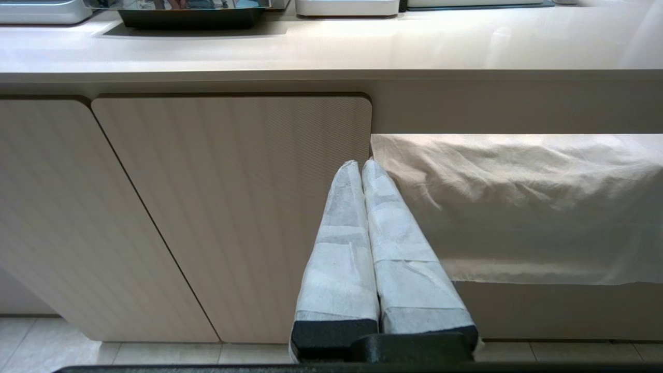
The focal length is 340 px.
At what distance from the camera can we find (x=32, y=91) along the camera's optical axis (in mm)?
485

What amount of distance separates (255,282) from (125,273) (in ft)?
1.031

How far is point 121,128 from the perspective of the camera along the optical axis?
1.675ft

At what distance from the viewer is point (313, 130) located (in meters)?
0.509

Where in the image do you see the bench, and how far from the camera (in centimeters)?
[332, 51], 50.0 centimeters

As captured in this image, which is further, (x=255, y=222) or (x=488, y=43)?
(x=255, y=222)

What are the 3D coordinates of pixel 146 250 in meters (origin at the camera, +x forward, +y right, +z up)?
(0.731, -0.408, -0.132)

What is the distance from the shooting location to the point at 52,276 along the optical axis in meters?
0.844

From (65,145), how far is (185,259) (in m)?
0.324

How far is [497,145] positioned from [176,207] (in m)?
0.727

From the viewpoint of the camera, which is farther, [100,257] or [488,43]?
[100,257]

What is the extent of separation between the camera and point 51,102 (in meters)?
0.486

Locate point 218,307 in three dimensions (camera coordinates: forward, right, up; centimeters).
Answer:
(90.2, -30.8, -31.5)

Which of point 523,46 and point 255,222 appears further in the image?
point 255,222

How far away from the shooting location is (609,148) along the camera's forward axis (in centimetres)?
79.0

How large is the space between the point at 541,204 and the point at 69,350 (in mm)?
1467

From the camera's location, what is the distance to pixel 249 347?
107.9cm

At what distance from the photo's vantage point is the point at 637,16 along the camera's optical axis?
616 millimetres
